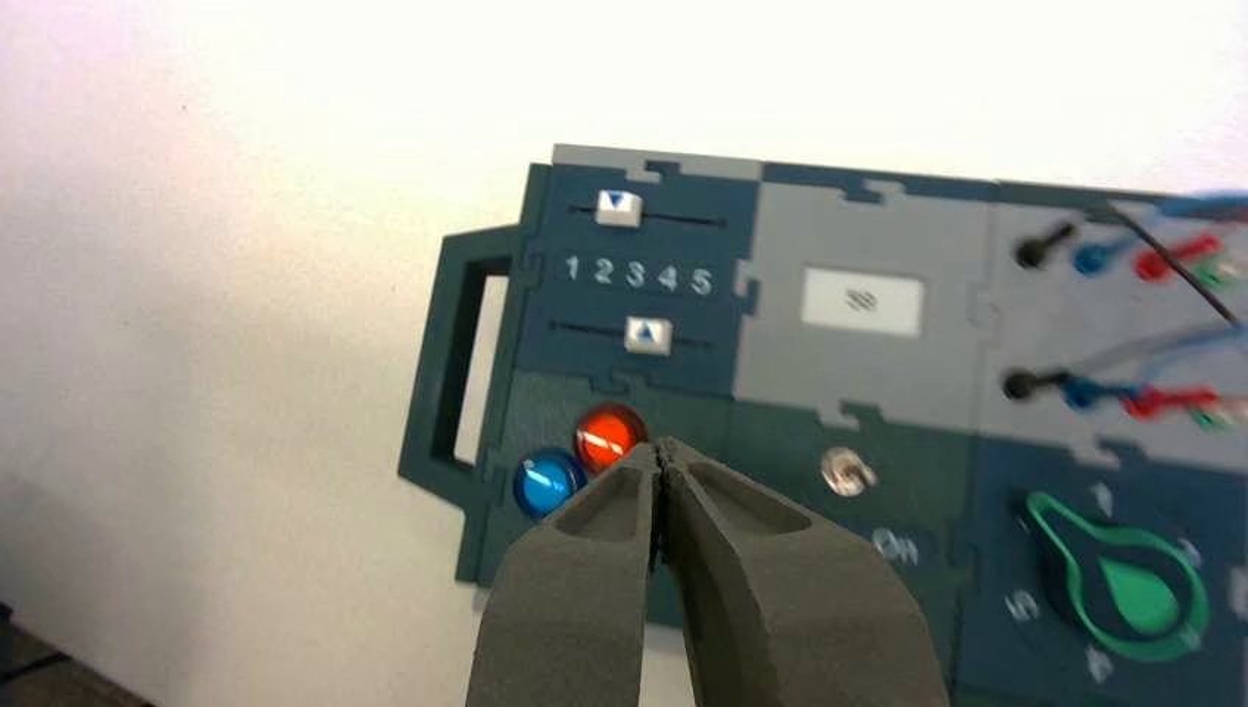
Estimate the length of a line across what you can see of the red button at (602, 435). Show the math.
Actual size: about 3.2 cm
Endpoints: (576, 455), (635, 412)
Apparent size = sqrt((635 - 576)^2 + (455 - 412)^2) = 73 px
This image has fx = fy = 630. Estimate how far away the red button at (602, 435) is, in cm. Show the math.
Depth = focal length * actual size / apparent size = 630 * 3.2 / 73 = 27.6 cm
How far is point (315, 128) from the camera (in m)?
0.432
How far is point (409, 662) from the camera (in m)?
0.365
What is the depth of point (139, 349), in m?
0.427
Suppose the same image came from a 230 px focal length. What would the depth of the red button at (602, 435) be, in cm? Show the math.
Depth = focal length * actual size / apparent size = 230 * 3.2 / 73 = 10.1 cm
